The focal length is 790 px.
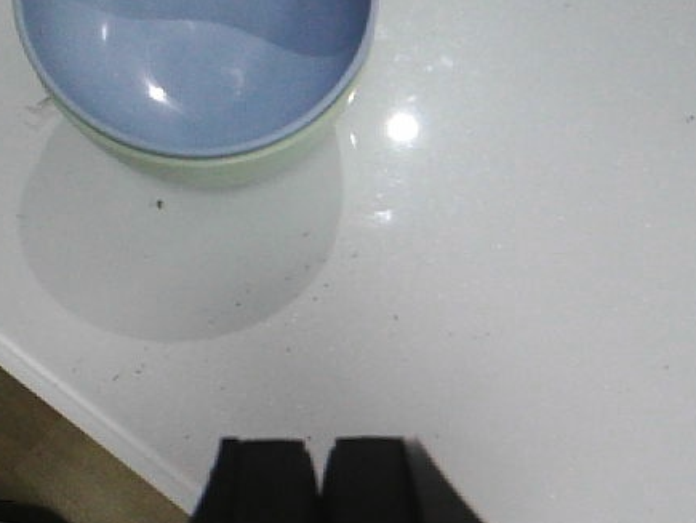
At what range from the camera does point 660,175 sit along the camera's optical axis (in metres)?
0.365

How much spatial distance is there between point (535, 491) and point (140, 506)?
0.791 metres

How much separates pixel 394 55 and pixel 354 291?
0.123 metres

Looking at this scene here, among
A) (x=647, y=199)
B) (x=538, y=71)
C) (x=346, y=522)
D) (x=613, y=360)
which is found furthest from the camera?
(x=538, y=71)

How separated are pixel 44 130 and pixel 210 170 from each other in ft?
0.367

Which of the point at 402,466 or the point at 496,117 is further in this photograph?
the point at 496,117

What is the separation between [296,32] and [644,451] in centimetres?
22.6

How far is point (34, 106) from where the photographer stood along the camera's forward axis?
0.360 meters

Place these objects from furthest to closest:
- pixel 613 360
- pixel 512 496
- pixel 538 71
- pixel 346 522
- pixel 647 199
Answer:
pixel 538 71 → pixel 647 199 → pixel 613 360 → pixel 512 496 → pixel 346 522

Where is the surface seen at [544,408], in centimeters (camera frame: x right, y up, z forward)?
(7.9, -5.9, 32.0)

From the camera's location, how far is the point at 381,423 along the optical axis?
313 mm

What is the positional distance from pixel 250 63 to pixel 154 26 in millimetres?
46

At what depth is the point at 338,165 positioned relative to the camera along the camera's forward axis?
35.8cm

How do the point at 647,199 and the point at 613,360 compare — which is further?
the point at 647,199

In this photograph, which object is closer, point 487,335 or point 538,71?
point 487,335

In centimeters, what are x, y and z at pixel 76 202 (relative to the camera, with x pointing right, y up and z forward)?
(-12.0, 2.6, 34.2)

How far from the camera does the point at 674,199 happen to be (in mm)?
361

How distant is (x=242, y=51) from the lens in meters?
0.359

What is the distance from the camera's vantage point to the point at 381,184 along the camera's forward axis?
355 mm

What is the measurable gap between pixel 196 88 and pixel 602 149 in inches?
7.33

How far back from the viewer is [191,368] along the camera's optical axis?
1.039ft

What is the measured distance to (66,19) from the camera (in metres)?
0.319

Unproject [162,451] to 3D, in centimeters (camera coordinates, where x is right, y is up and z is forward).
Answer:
(-7.3, -7.4, 30.3)
